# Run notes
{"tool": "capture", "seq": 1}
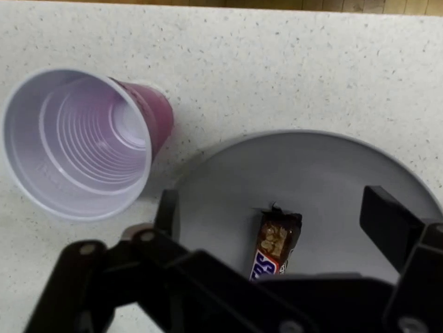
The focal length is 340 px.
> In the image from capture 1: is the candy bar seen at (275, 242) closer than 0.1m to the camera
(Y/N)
N
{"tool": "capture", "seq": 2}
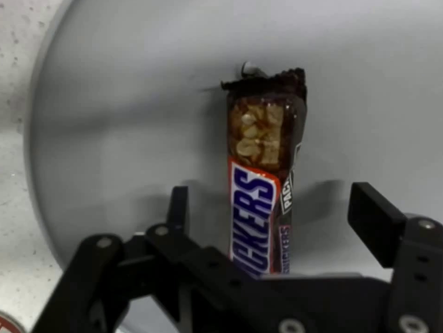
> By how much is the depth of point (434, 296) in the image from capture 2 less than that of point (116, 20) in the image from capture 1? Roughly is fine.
0.20m
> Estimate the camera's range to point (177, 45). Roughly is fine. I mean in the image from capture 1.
0.28m
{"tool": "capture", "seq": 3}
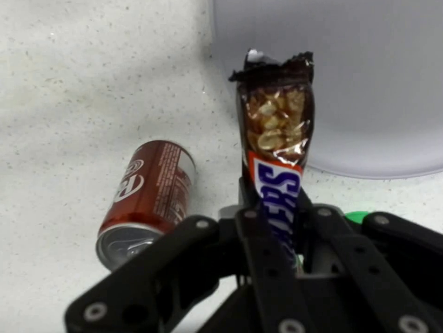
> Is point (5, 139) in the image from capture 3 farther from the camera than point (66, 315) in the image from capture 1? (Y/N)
Y
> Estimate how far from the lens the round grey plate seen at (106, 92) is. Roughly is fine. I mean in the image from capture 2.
0.15m
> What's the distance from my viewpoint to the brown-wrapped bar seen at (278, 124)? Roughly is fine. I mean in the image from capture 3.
0.14m
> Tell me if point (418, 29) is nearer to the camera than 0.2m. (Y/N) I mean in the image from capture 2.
Y
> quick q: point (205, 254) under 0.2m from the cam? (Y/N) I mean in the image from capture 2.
Y
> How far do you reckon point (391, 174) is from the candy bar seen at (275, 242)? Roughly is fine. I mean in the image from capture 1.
0.11m
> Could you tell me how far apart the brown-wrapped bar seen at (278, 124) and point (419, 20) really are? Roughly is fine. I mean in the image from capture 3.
0.16m
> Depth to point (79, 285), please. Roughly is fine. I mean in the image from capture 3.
0.41m
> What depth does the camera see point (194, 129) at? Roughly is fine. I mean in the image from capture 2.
0.16m
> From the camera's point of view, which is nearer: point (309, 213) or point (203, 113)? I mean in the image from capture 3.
point (309, 213)
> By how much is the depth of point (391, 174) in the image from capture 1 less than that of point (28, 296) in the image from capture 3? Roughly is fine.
0.14m
